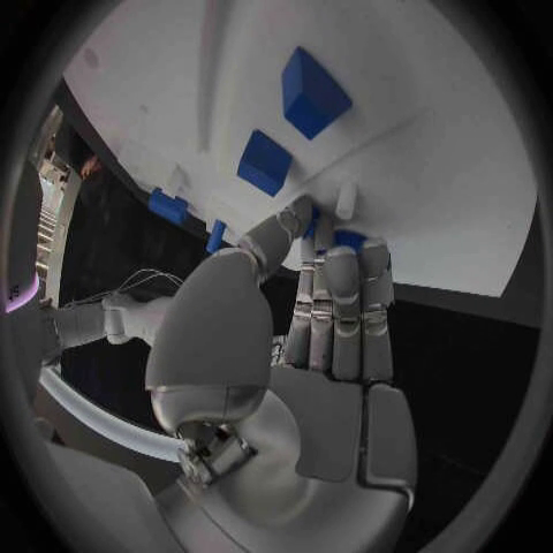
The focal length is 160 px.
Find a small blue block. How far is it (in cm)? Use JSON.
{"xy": [264, 164], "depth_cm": 5.9}
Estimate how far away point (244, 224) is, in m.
0.193
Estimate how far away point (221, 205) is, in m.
0.172
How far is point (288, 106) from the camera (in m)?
0.030
